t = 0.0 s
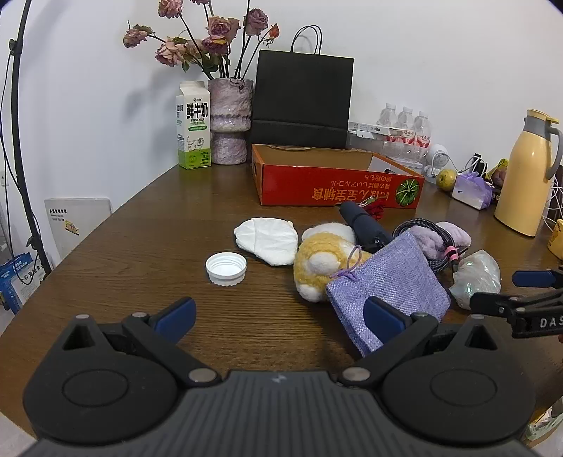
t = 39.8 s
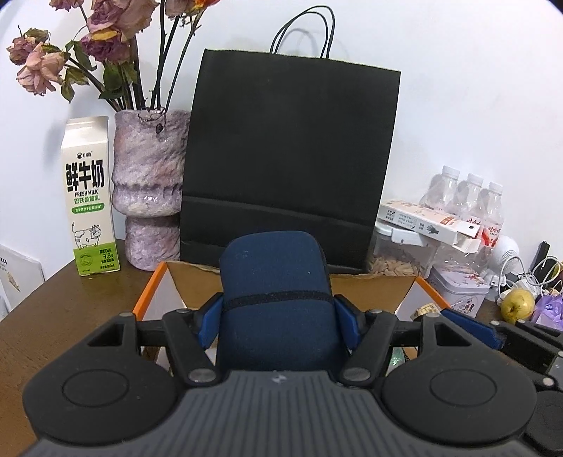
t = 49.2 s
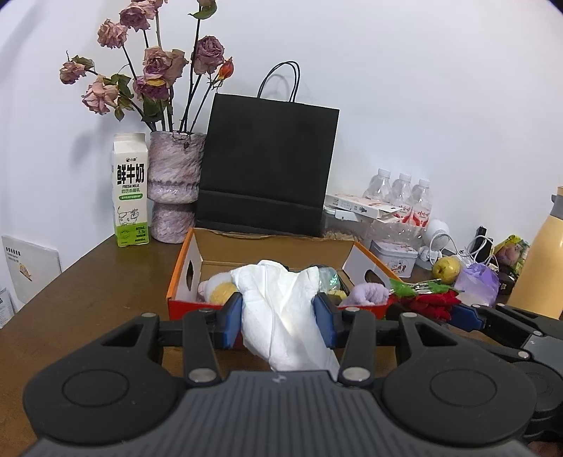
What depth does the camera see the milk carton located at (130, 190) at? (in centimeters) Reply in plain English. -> 46.1 centimeters from the camera.
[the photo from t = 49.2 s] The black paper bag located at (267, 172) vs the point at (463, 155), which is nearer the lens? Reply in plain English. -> the black paper bag located at (267, 172)
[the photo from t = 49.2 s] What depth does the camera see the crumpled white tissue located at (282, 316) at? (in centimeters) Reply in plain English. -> 13.3 centimeters, roughly.
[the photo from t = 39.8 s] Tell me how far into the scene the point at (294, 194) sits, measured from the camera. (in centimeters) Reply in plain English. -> I'd say 32.1 centimeters.
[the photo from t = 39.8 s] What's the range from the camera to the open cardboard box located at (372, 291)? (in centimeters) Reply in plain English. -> 32.1 centimeters.
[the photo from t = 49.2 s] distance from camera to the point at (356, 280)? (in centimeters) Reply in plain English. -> Depth: 49.1 centimeters.
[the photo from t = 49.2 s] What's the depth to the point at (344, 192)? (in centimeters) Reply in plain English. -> Roughly 63.4 centimeters.
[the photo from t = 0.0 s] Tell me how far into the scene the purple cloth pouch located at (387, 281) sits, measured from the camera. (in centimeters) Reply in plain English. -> Approximately 19.4 centimeters.
